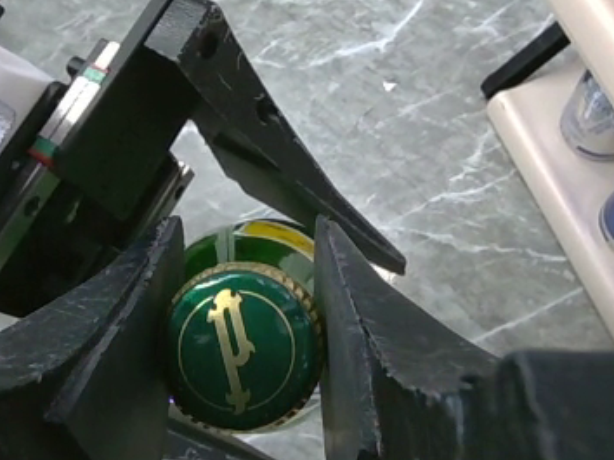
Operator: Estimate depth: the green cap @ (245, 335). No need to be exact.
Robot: 11 cm
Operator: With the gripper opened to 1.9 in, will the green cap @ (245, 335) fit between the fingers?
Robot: yes
